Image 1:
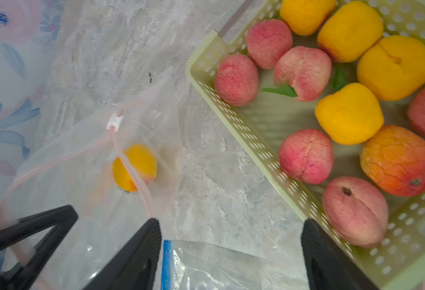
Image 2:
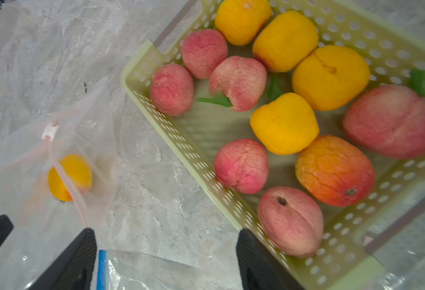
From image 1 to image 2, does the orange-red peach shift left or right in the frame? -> left
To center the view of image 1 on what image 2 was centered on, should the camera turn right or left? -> right
